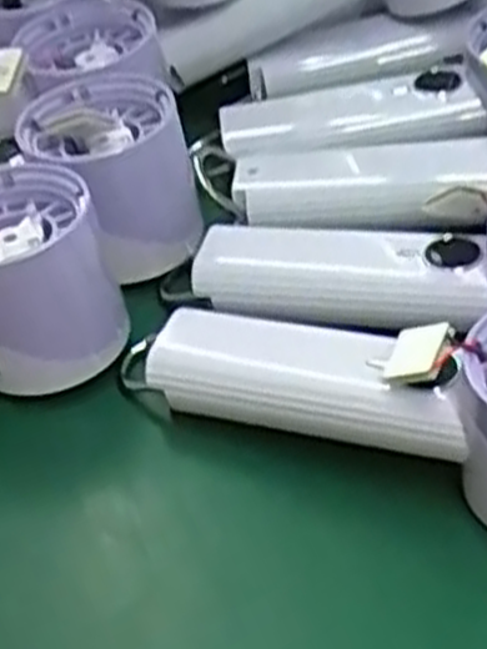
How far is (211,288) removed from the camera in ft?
1.278

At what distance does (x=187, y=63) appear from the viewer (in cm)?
48.8

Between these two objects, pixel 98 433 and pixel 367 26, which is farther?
pixel 367 26

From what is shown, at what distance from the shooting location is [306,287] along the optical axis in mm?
378

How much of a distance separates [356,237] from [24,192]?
0.414 feet

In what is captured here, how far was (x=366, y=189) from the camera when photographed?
40.9 centimetres

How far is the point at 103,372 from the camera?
1.228 ft

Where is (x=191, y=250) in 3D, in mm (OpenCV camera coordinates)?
(-20, -29, 402)

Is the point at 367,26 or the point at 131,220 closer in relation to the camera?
the point at 131,220

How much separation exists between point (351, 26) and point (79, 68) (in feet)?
0.456

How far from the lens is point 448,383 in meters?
0.314

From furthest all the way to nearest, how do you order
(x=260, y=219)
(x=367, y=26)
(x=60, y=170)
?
1. (x=367, y=26)
2. (x=260, y=219)
3. (x=60, y=170)

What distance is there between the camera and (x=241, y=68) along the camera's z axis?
0.501m

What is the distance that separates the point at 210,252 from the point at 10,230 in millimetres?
78

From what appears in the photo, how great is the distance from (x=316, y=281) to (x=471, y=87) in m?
0.133

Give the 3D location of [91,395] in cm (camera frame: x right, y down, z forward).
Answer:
(-5.7, 2.7, 37.4)

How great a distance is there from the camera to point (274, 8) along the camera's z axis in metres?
0.485

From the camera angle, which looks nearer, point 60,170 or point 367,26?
point 60,170

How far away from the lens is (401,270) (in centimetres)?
36.7

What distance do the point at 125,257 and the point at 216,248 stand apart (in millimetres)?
36

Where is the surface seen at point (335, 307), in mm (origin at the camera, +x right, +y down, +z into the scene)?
(34, -6, 367)

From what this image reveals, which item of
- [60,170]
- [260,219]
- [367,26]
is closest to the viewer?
[60,170]

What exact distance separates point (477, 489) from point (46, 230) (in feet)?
0.578
